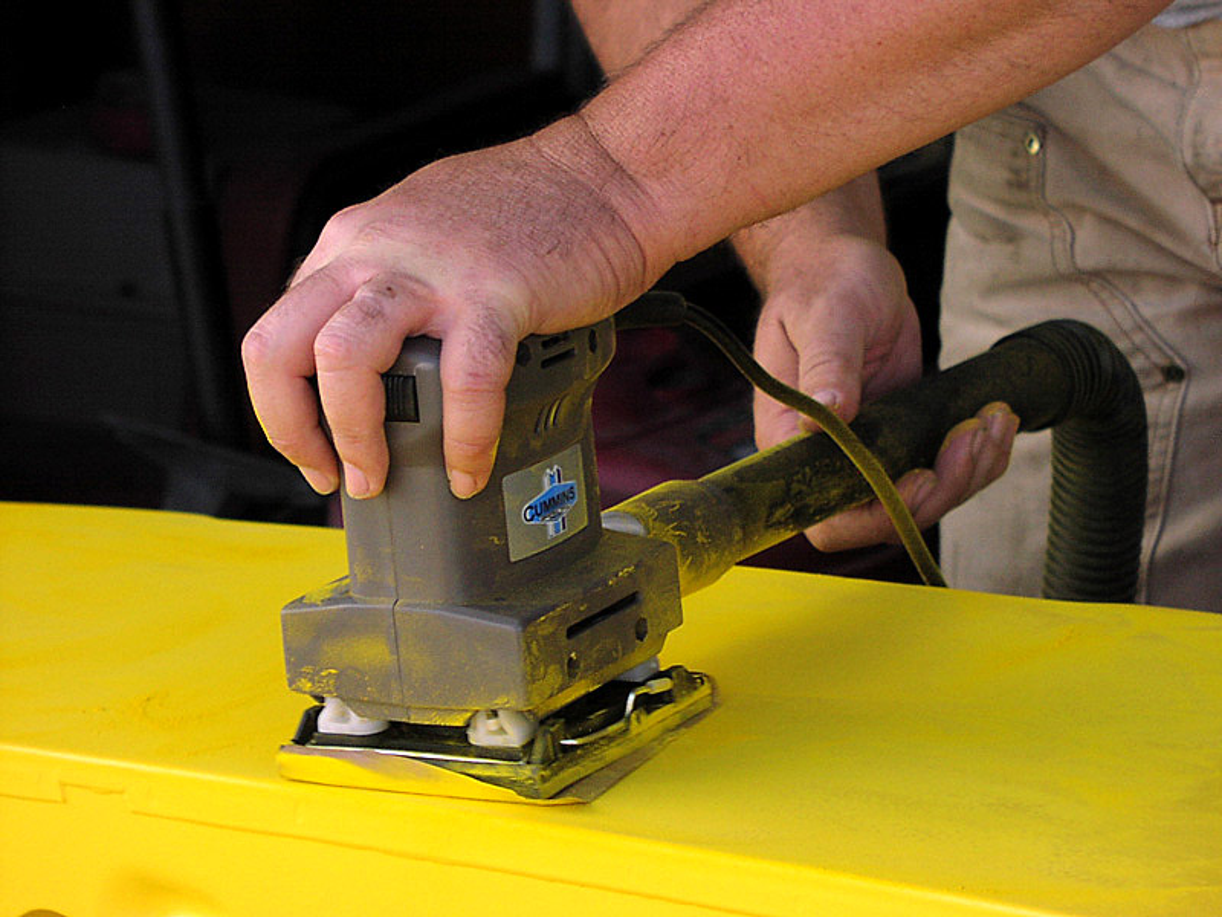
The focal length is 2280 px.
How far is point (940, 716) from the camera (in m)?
0.797
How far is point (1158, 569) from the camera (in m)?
1.220
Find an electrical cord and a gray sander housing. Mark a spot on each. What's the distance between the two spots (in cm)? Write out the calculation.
Electrical cord: pixel (796, 401), depth ~ 87.4 cm
Gray sander housing: pixel (486, 561), depth ~ 73.0 cm
Difference in the image plane ~ 12.4 cm
Depth difference = 87.4 - 73.0 = 14.4 cm
Distance = sqrt(difference in the image plane**2 + depth difference**2) = sqrt(12.4**2 + 14.4**2) = 19.0 cm
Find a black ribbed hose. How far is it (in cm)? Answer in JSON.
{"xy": [915, 436], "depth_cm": 97.3}
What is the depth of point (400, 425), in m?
0.706
